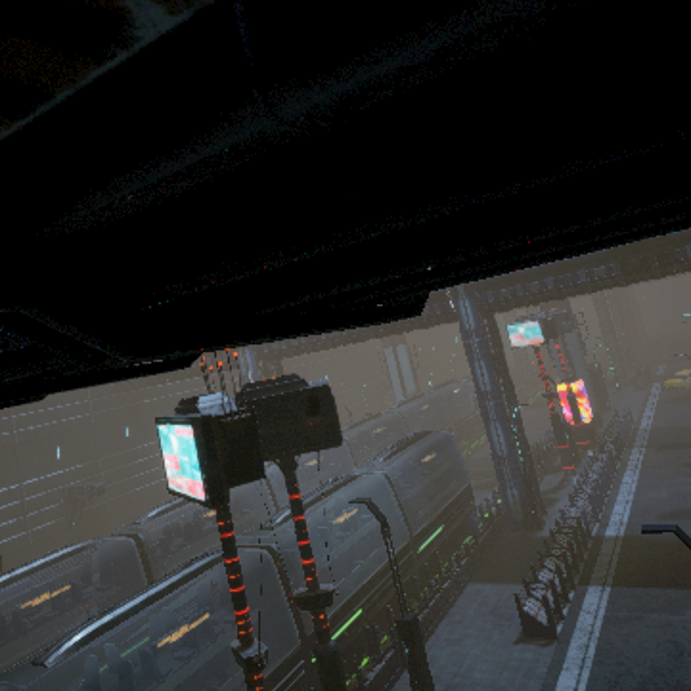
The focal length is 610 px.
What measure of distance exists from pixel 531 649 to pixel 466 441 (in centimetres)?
3778

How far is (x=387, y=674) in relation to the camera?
1956 centimetres

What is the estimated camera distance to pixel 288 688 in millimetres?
17617

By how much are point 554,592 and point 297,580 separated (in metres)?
8.45

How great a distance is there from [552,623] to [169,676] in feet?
39.2

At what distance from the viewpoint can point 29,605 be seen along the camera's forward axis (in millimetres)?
18295

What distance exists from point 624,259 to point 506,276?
481 cm

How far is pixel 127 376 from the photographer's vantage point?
287 cm

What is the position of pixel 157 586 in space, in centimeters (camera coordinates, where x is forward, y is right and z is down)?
(1561, -479, 597)

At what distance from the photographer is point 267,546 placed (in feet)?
62.4

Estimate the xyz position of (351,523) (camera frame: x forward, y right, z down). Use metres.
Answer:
(23.60, 0.02, 6.39)

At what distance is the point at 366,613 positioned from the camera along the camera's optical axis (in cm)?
2190

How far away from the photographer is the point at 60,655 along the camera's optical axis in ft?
42.4

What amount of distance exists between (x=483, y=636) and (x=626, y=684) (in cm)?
465

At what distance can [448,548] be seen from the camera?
27298 millimetres

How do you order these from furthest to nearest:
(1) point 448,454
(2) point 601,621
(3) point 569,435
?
(3) point 569,435 → (1) point 448,454 → (2) point 601,621

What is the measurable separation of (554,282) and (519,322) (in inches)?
354

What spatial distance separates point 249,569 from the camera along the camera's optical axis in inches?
741

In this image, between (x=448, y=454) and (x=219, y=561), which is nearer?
(x=219, y=561)

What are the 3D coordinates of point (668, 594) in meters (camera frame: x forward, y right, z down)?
(22.74, 10.29, 7.91)

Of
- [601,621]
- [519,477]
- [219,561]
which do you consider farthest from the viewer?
[519,477]

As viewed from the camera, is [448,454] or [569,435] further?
[569,435]

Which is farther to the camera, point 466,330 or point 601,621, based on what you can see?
point 466,330
